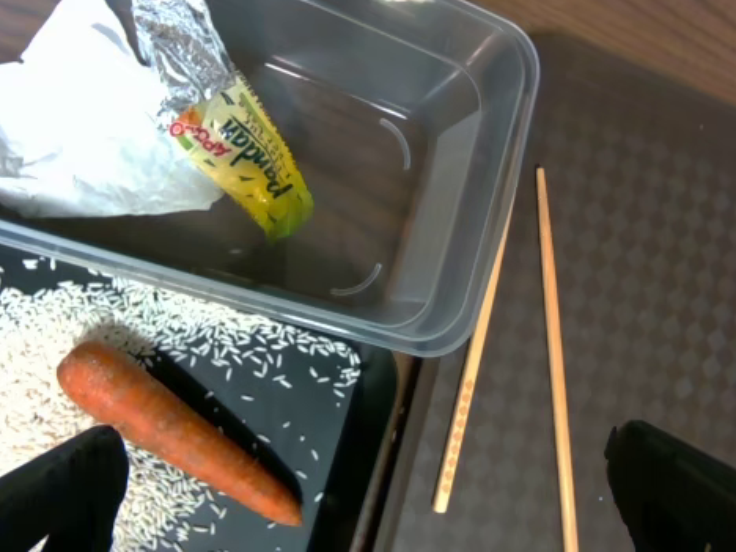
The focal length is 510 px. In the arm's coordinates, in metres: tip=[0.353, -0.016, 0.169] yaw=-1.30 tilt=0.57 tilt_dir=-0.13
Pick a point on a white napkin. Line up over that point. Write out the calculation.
White napkin: pixel (41, 120)
Spot straight below the gripper: (284, 355)
Error right in the picture ≈ -0.113 m
Error up in the picture ≈ 0.109 m
Picture right, in the arm's axes = (cos(yaw), sin(yaw)) = (cos(-1.30), sin(-1.30)) = (0.267, -0.964)
Picture up, in the arm's axes = (-sin(yaw), cos(yaw)) = (0.964, 0.267)
Move = error right * picture right + error up * picture up = -0.113 * (0.267, -0.964) + 0.109 * (0.964, 0.267) = (0.075, 0.138) m
Goal = tip + move = (0.353, -0.016) + (0.075, 0.138) = (0.428, 0.122) m
Length of the move = sqrt(0.075^2 + 0.138^2) = 0.157 m
Lined up before moving (within 0.02 m)? 0.157 >= 0.02, so no
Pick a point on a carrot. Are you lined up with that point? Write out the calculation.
Carrot: pixel (125, 400)
Spot straight below the gripper: (284, 355)
Error right in the picture ≈ -0.071 m
Error up in the picture ≈ -0.016 m
Picture right, in the arm's axes = (cos(yaw), sin(yaw)) = (cos(-1.30), sin(-1.30)) = (0.267, -0.964)
Picture up, in the arm's axes = (-sin(yaw), cos(yaw)) = (0.964, 0.267)
Move = error right * picture right + error up * picture up = -0.071 * (0.267, -0.964) + (-0.016) * (0.964, 0.267) = (-0.034, 0.064) m
Goal = tip + move = (0.353, -0.016) + (-0.034, 0.064) = (0.319, 0.048) m
Length of the move = sqrt((-0.034)^2 + 0.064^2) = 0.072 m
Lined up (within 0.02 m)? 0.072 >= 0.02, so no
